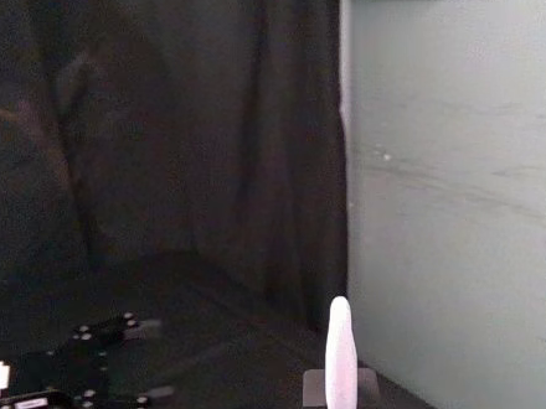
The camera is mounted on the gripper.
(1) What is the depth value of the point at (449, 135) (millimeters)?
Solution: Roughly 768 millimeters from the viewpoint.
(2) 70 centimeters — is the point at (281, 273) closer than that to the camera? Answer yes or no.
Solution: no
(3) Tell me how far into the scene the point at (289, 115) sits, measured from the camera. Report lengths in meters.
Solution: Close to 0.908 meters.
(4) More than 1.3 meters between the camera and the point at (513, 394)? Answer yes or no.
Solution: no
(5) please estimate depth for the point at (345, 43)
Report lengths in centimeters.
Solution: 89.0 centimeters or so.
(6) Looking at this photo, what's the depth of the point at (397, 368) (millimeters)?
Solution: The camera is 981 millimeters from the point at (397, 368).
